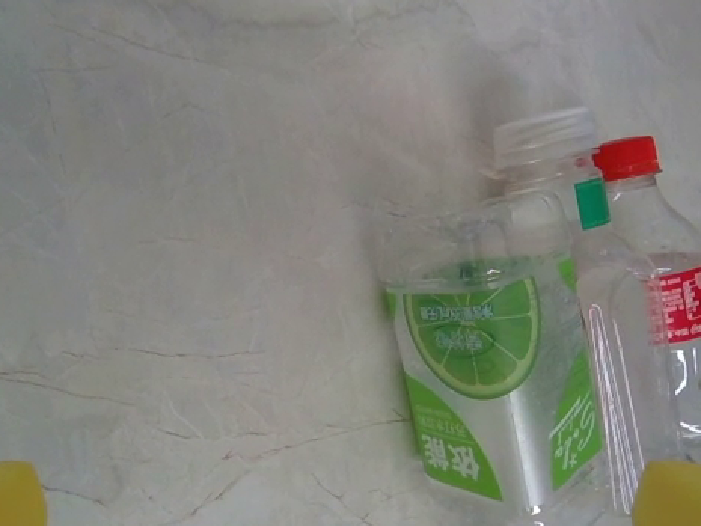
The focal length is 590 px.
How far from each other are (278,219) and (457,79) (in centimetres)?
11.6

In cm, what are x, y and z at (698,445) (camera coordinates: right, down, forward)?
(16.1, 8.5, 27.6)

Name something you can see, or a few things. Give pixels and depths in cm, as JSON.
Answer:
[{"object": "red-capped bottle", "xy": [667, 336], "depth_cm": 25.2}, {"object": "green-labelled bottle", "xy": [486, 404], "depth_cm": 18.9}]

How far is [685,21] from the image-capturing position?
423mm

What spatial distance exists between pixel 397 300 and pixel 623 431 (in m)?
0.101

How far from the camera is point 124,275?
0.164 m

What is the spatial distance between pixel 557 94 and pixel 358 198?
0.152 metres

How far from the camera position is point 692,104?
0.423 metres

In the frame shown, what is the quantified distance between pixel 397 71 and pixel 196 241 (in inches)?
4.41

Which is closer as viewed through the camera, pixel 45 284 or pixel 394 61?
pixel 45 284

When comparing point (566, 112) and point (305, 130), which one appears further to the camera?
point (566, 112)

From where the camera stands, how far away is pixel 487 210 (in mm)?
200

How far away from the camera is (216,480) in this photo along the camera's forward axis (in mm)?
178

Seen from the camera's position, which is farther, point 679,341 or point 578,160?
point 679,341

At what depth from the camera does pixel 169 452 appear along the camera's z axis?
170 mm

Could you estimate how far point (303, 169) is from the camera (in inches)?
8.10

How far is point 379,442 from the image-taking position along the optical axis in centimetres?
22.1

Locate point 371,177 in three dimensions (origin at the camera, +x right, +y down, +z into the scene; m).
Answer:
(0.008, -0.033, 0.226)
